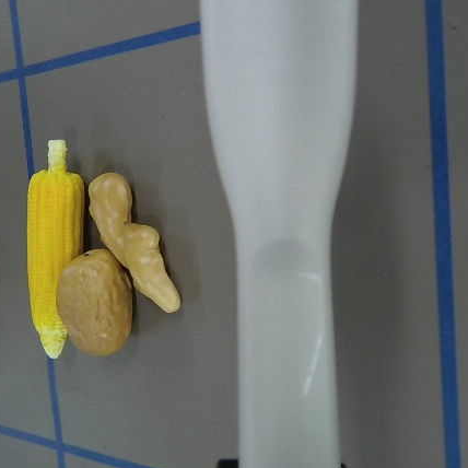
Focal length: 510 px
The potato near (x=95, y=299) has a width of 6 centimetres.
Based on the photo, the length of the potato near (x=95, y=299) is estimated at 9 centimetres.
